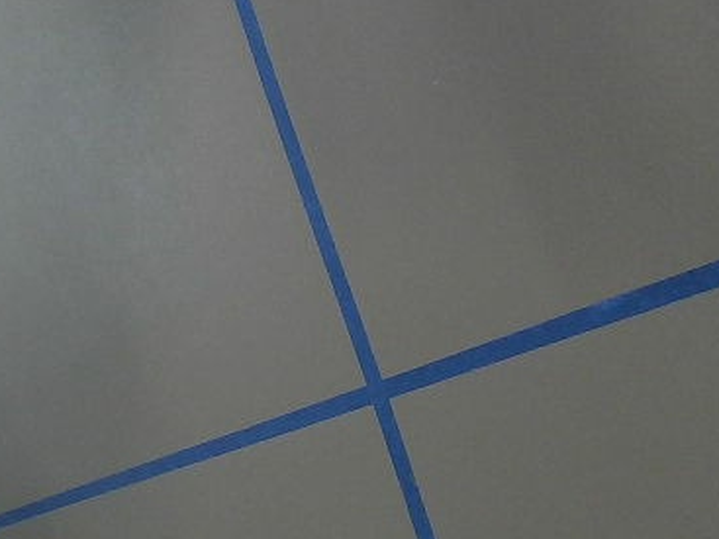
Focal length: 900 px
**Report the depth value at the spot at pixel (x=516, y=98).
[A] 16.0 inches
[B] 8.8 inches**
A

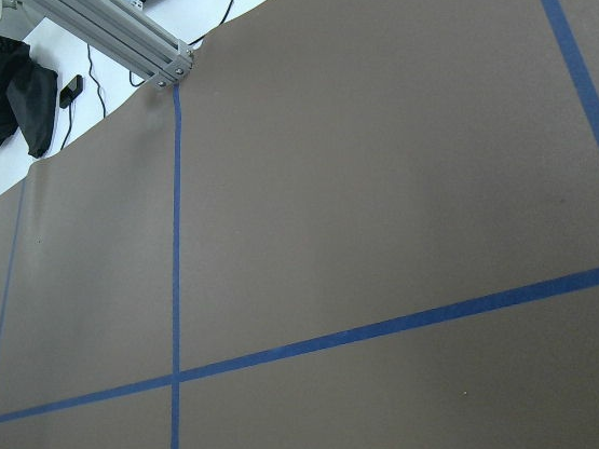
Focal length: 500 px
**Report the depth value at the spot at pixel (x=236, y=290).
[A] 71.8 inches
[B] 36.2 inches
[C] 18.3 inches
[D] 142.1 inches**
C

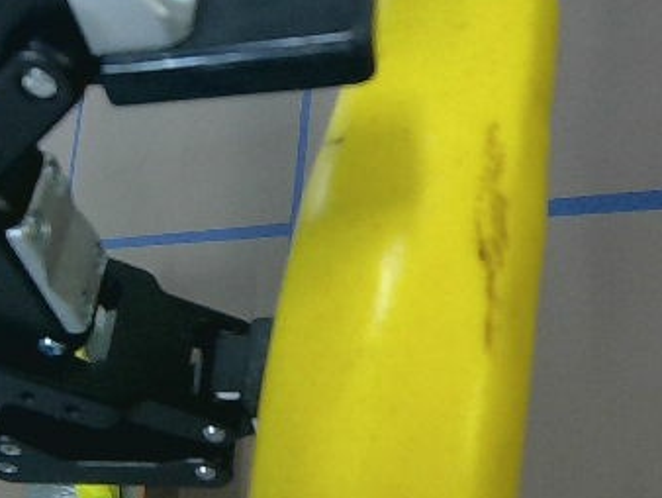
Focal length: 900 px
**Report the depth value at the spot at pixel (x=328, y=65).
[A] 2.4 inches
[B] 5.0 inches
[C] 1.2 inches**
B

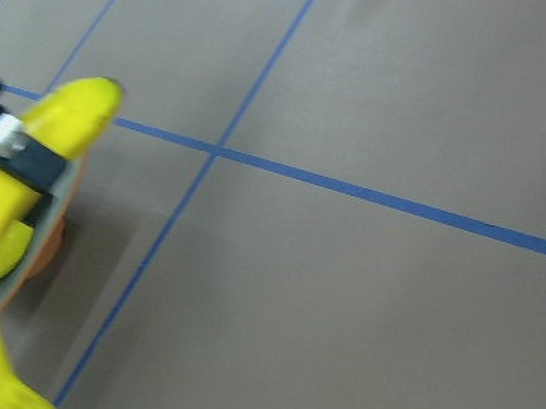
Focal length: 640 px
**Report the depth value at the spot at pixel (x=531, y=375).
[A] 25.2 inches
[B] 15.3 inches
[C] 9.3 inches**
B

